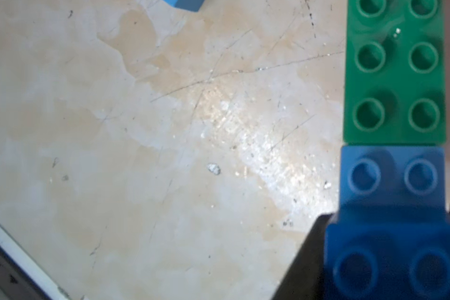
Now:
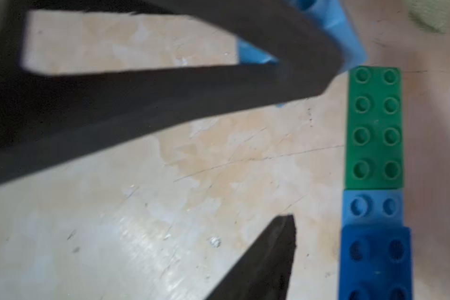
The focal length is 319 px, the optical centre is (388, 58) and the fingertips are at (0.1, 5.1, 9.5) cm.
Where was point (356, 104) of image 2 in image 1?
[362, 3]
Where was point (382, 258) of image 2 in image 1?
[404, 288]
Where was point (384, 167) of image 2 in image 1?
[411, 110]
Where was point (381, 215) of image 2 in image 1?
[406, 190]
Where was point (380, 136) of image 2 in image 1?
[404, 57]
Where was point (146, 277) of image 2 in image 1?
[147, 204]
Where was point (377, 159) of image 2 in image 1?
[398, 95]
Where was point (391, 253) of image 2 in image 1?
[421, 278]
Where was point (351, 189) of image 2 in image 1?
[354, 144]
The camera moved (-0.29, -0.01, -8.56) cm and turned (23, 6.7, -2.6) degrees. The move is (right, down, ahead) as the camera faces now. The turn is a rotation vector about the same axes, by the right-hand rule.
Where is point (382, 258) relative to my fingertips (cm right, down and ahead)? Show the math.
Same point in image 1: (404, 288)
Lens distortion: small
With the camera's turn undone = (404, 288) rotated by (-23, -6.7, 2.6) degrees = (344, 586)
Parallax in y = 586 − 258 = 328 px
Pixels from centre = 586 − 58 = 528 px
Depth = (focal length × move down − pixels from centre × move ahead) / parallax = (319 × (-0.01) − 528 × (-8.56)) / 328 = (-3.19 − (-4519.68)) / 328 = 4516.49 / 328 = 13.8 cm
Right of the camera ≈ -0.2 cm
Down from the camera ≈ 8.1 cm
From the fingertips = (right, down, depth) − fingertips = (-0.2, 8.1, 13.8) − (0.1, 5.1, 9.5) = (-0.3, 3.0, 4.3) cm
Between the fingers? no
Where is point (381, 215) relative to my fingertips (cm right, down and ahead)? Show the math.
Same point in image 1: (406, 190)
Lens distortion: small
With the camera's turn undone = (406, 190) rotated by (-23, -6.7, 2.6) degrees = (356, 383)
Parallax in y = 383 − 215 = 168 px
Pixels from centre = 383 − 58 = 325 px
Depth = (focal length × move down − pixels from centre × move ahead) / parallax = (319 × (-0.01) − 325 × (-8.56)) / 168 = (-3.19 − (-2782)) / 168 = 2778.81 / 168 = 16.5 cm
Right of the camera ≈ -0.3 cm
Down from the camera ≈ 7.6 cm
From the fingertips = (right, down, depth) − fingertips = (-0.3, 7.6, 16.5) − (0.1, 5.1, 9.5) = (-0.4, 2.5, 7.0) cm
Between the fingers? no
